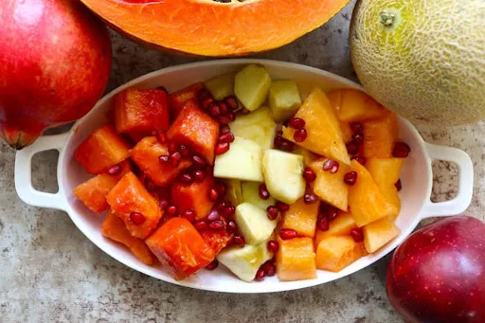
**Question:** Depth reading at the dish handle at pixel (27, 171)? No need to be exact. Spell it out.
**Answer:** fifty-five centimetres

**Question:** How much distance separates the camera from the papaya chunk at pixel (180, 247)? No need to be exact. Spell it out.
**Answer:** fifty-three centimetres

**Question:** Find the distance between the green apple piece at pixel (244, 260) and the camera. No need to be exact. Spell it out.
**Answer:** fifty-five centimetres

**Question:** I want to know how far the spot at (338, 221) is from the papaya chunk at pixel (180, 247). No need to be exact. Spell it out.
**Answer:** ten centimetres

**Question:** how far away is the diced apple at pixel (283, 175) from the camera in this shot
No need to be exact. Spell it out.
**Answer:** fifty-four centimetres

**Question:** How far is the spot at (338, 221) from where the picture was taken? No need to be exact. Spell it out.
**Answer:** fifty-six centimetres

